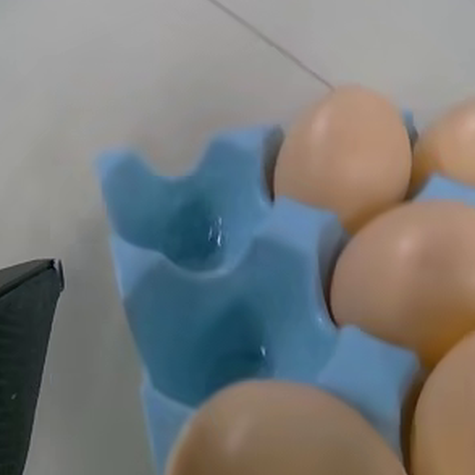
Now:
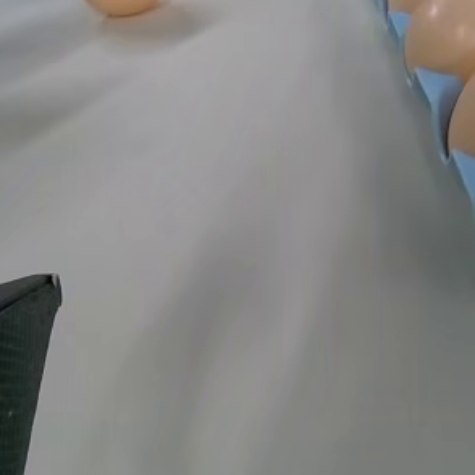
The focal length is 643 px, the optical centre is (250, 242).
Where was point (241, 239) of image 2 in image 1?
out of view
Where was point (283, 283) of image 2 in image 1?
out of view
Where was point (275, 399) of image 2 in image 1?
out of view
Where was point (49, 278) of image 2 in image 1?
on the gripper
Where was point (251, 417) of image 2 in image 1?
out of view
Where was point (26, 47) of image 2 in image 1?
out of view
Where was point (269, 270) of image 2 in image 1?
out of view
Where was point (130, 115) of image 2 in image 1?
out of view
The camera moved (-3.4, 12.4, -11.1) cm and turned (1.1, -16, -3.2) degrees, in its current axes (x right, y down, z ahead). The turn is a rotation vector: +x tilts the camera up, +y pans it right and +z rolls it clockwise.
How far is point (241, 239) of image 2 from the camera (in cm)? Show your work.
Match in image 1: out of view, so can't triangulate
Depth by eye ≈ 22.1 cm
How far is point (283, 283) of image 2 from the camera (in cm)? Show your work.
Match in image 1: out of view, so can't triangulate
Depth by eye ≈ 20.5 cm
